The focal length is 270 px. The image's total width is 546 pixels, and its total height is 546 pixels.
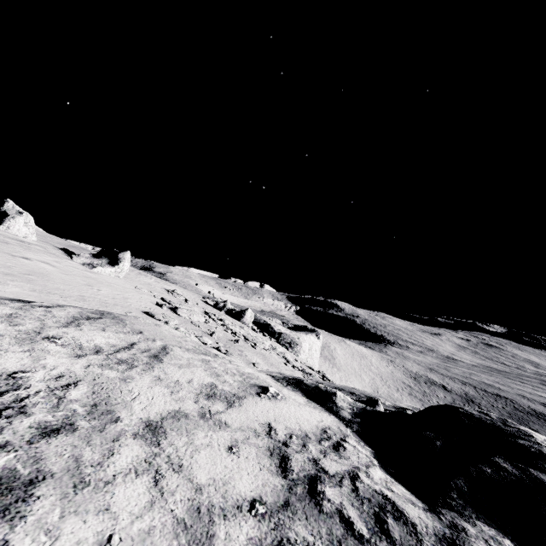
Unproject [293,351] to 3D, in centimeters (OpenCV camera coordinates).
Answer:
(334, 1302, 4553)

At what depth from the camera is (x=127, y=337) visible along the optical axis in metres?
8.16

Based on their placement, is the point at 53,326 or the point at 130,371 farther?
the point at 53,326

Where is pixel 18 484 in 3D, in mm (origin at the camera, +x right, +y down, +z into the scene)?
(-2924, 2425, 3135)

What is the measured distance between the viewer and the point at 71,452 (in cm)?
378

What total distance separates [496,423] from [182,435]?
29.1 feet

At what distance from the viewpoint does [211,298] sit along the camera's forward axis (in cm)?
7931

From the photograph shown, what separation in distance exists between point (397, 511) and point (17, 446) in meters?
5.78

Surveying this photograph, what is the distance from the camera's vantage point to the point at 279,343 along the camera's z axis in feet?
151

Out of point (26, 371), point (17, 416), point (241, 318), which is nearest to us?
point (17, 416)

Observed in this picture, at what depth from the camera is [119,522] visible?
124 inches

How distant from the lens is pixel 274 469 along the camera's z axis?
481 centimetres

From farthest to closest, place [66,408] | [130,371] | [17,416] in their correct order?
[130,371], [66,408], [17,416]

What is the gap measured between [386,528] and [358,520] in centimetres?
43

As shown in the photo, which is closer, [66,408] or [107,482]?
[107,482]

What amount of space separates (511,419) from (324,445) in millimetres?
103284

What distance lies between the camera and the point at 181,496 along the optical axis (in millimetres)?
3775

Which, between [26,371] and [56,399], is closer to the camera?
[56,399]

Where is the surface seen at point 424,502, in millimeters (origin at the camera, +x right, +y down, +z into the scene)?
(2856, 4336, 5148)

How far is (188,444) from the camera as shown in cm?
470

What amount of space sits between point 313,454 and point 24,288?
476 inches

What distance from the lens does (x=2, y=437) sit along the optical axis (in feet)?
11.8

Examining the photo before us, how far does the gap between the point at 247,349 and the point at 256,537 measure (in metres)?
18.4
